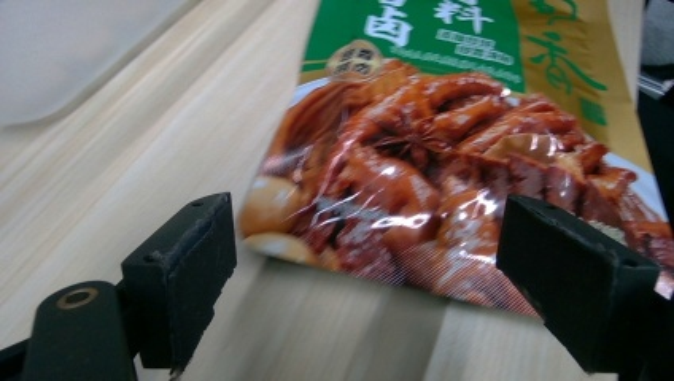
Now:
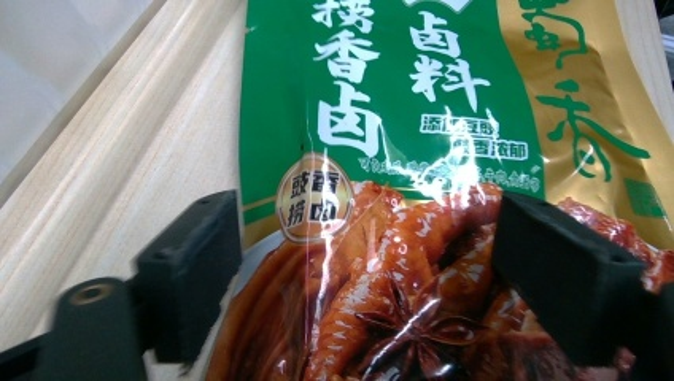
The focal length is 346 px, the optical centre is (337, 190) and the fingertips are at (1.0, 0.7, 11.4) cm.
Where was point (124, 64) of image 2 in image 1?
out of view
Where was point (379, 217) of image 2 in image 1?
[398, 78]
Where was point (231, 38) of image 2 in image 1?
out of view
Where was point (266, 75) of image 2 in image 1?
out of view
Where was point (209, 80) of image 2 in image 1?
out of view
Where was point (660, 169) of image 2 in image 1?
[612, 99]
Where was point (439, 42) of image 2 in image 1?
out of view
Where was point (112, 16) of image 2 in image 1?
out of view
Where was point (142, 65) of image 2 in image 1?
out of view
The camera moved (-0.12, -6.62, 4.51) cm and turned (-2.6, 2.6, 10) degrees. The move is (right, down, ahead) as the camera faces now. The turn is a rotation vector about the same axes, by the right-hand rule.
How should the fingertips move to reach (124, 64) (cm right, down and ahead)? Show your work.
Match in image 1: out of view, so can't triangulate
Depth by eye ~ 13.3 cm
Right of the camera = (x - centre x) * depth / focal length = (124 - 337) * 13.3 / 346 = -8.2 cm
Down from the camera = (y - centre y) * depth / focal length = (64 - 190) * 13.3 / 346 = -4.8 cm
From the fingertips = (right, down, depth) - fingertips = (-8.2, -4.8, 13.3) - (1.0, 0.7, 11.4) = (-9.2, -5.5, 1.9) cm
If I closed now, would that point be between the fingertips? no
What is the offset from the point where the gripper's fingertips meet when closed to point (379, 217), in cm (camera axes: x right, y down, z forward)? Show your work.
Match in image 1: (398, 78)
Lens distortion: small
Corrected for the turn = (398, 78) rotated by (2.6, -2.6, -10) degrees = (361, 53)
Disparity in y = 53 - 217 = -164 px
Pixels from centre = 53 - 190 = -137 px
Depth = (focal length * move down - pixels from centre * move ahead) / disparity = (346 * (-6.62) - (-137) * 4.51) / (-164) = (-2290.52 - (-617.87)) / (-164) = -1672.65 / (-164) = 10.2 cm
Right of the camera = (x - centre x) * depth / focal length = (379 - 337) * 10.2 / 346 = 1.2 cm
Down from the camera = (y - centre y) * depth / focal length = (217 - 190) * 10.2 / 346 = 0.8 cm
From the fingertips = (right, down, depth) - fingertips = (1.2, 0.8, 10.2) - (1.0, 0.7, 11.4) = (0.2, 0.1, -1.2) cm
If I closed now, would that point be between the fingertips? yes
